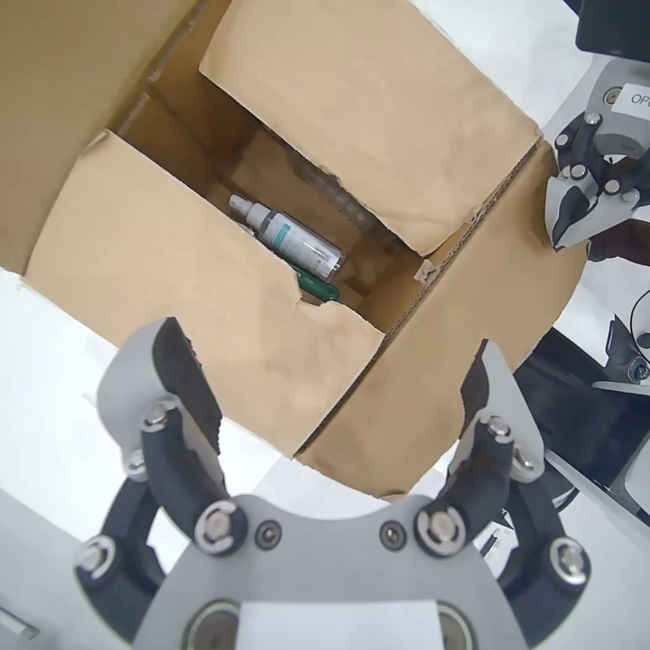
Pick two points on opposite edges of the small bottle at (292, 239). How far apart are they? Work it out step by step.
Actual span ≈ 14.1 cm
Opposite edges: (230, 198), (337, 270)
Apparent span = √((337 - 230)² + (270 - 198)²) = 129 px
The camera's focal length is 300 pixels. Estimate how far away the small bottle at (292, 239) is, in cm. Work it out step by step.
Depth = focal length · actual span / apparent span = 300 · 14.1 / 129 = 32.8 cm
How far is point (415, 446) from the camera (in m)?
0.246
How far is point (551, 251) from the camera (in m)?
0.224
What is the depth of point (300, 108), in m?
0.207
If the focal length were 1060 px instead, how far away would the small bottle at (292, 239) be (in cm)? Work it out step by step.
Depth = focal length · actual span / apparent span = 1060 · 14.1 / 129 = 115.9 cm
